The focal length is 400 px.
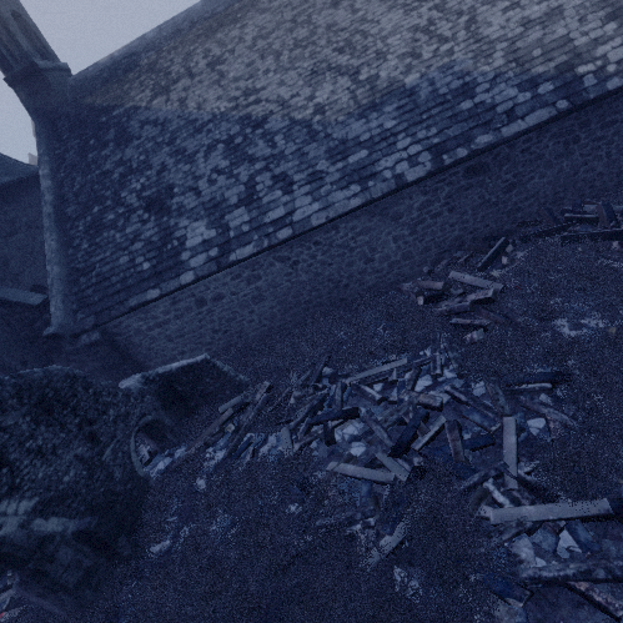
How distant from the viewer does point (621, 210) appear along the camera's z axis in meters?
9.23

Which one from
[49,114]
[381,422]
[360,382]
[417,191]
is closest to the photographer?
[381,422]

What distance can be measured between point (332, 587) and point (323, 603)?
0.22 metres

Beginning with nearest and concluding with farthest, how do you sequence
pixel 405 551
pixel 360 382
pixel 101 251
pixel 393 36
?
pixel 405 551 < pixel 360 382 < pixel 393 36 < pixel 101 251

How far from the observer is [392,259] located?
11.3 metres

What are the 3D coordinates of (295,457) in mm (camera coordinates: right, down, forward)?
(-296, 2923, 7799)

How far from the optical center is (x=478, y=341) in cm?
760

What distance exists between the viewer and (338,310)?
11.6m

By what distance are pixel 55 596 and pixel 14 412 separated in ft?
10.2

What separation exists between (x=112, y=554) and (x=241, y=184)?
931 cm

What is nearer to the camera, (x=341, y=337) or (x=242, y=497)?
(x=242, y=497)

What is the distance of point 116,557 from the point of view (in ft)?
23.8

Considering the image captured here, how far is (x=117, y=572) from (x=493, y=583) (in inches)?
262

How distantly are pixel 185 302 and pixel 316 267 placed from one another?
400cm

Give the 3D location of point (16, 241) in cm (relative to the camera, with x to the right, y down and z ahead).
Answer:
(-1013, -234, 1497)

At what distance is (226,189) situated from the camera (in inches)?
469

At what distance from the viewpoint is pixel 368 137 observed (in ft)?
35.4

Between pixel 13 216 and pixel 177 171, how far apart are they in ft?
23.2

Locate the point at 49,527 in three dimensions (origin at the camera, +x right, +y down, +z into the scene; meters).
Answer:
(-4.28, 3.58, 6.72)

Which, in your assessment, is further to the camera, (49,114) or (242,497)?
(49,114)

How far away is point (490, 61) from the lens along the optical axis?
10184 millimetres

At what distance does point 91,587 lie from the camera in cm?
693
